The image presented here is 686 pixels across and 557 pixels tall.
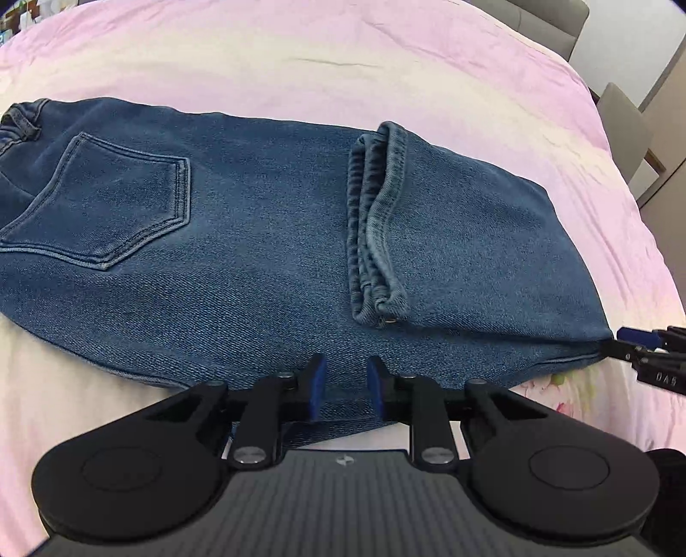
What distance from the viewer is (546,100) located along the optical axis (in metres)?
0.56

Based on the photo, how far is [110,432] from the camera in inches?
2.22

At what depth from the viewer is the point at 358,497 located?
0.164 feet

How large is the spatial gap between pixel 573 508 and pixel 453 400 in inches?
2.22

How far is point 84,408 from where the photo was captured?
12.2 cm

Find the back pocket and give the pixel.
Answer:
[107,202]

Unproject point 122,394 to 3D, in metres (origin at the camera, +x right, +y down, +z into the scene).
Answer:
(-0.123, 0.059, 0.137)

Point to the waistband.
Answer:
(17, 124)

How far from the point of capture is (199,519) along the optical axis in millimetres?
40

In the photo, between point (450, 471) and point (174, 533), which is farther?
point (450, 471)

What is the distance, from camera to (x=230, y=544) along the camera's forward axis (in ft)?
0.12

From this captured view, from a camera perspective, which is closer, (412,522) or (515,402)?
(412,522)

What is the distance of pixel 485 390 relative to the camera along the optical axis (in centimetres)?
9.1

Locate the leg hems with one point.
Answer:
[377, 223]

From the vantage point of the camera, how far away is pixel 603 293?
31.3 centimetres

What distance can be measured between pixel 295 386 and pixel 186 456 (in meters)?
0.05

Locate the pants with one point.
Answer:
(266, 240)

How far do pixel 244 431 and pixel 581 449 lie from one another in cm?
8.1

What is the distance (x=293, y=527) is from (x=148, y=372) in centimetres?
13.4

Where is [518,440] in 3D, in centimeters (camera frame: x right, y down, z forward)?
(4.0, 3.6, 6.0)

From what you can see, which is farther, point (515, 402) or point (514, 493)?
point (515, 402)
